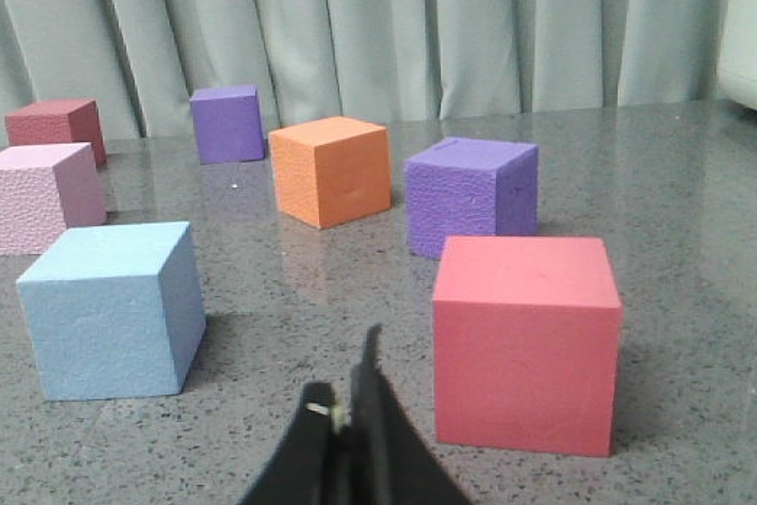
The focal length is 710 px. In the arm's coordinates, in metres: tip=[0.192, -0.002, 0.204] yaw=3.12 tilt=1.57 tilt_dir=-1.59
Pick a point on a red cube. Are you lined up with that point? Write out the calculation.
Red cube: pixel (527, 340)
Where the gripper would land, going straight down: below the image
Error right in the image ≈ 0.055 m
Error up in the image ≈ 0.117 m
Image right, in the arm's axes = (cos(yaw), sin(yaw)) = (cos(3.12), sin(3.12)) = (-1.000, 0.022)
Image up, in the arm's axes = (-sin(yaw), cos(yaw)) = (-0.022, -1.000)
Move = error right × image right + error up × image up = 0.055 × (-1.000, 0.022) + 0.117 × (-0.022, -1.000) = (-0.058, -0.116) m
Target = tip + move = (0.192, -0.002) + (-0.058, -0.116) = (0.134, -0.118) m
Distance to move = √((-0.058)² + (-0.116)²) = 0.130 m
Lined up (within 0.02 m)? 0.130 ≥ 0.02, so no
